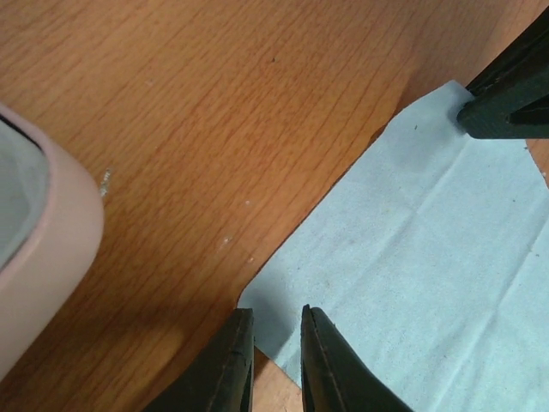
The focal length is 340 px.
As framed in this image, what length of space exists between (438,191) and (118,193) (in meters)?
0.112

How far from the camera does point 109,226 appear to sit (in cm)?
8.9

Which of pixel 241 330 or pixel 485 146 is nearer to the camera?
pixel 241 330

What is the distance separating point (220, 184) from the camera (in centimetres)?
10.0

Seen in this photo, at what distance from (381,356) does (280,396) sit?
37 mm

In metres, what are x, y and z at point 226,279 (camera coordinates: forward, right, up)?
(0.098, -0.013, -0.021)

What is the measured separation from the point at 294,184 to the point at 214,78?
0.041 meters

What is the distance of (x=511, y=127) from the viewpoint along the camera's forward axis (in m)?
0.118

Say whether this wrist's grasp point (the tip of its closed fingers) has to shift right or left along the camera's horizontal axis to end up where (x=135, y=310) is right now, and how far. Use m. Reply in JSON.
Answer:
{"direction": "left", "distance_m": 0.038}

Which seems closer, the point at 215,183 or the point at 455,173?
the point at 215,183

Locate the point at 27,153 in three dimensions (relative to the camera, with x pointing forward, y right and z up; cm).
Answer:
(5.2, -3.8, 0.8)

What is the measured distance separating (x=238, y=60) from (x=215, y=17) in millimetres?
15

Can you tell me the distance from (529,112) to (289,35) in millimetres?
87

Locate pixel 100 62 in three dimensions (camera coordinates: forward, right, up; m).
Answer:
(0.092, -0.047, 0.040)

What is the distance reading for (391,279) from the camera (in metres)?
0.117

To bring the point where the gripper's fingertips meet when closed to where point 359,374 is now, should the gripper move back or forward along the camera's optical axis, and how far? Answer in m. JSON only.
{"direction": "back", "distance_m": 0.035}

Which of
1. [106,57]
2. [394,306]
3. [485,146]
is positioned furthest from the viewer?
[485,146]

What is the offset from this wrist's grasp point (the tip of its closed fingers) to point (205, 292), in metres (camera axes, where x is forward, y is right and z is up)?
(0.001, -0.020, 0.011)

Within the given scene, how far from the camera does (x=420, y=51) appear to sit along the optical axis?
132 mm

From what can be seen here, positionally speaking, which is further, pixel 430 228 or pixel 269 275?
pixel 430 228

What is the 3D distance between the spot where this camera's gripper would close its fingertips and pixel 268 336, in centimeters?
0.7

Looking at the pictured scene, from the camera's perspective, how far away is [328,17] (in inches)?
4.67

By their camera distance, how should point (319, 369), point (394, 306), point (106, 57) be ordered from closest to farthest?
point (319, 369) → point (106, 57) → point (394, 306)

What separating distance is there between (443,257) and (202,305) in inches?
3.59

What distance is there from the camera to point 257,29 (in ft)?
0.357

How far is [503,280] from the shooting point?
0.446 feet

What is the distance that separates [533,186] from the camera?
148mm
